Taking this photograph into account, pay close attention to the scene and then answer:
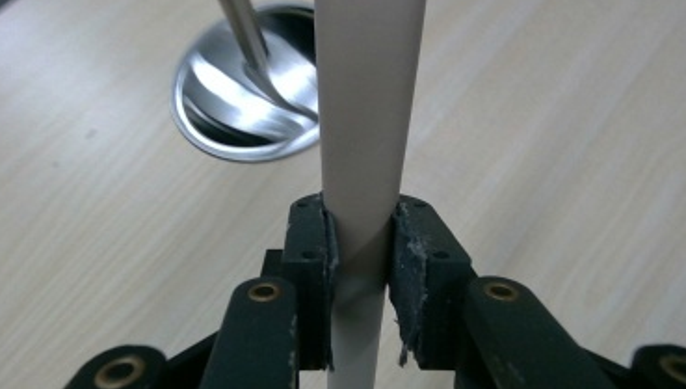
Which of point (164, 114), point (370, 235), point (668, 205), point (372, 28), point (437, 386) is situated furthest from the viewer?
point (164, 114)

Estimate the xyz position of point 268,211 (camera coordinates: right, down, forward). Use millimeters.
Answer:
(-46, 10, 247)

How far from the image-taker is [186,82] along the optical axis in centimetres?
28.9

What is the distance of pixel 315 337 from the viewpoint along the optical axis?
80 millimetres

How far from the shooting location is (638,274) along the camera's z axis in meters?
0.211

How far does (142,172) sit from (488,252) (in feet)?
0.741

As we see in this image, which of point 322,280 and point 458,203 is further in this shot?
point 458,203

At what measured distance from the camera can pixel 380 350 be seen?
209mm

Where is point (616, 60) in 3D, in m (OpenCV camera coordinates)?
(0.174, -0.085, 0.264)

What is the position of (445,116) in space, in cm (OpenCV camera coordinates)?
(6.5, -5.0, 26.1)

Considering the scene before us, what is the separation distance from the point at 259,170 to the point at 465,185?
0.419 feet

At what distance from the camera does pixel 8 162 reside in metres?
0.287

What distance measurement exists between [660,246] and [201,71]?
302 millimetres

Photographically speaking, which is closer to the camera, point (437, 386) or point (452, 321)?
point (452, 321)

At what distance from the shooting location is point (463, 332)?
0.253 ft

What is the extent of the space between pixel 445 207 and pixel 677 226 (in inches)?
4.68

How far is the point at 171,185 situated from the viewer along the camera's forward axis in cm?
26.2

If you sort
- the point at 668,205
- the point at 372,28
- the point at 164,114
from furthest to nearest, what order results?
the point at 164,114, the point at 668,205, the point at 372,28

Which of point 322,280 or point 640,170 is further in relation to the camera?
point 640,170

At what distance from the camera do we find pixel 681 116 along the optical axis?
24.4 cm

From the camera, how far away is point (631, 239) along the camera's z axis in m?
0.218

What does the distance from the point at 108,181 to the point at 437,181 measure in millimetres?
218

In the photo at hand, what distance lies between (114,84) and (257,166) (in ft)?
0.480
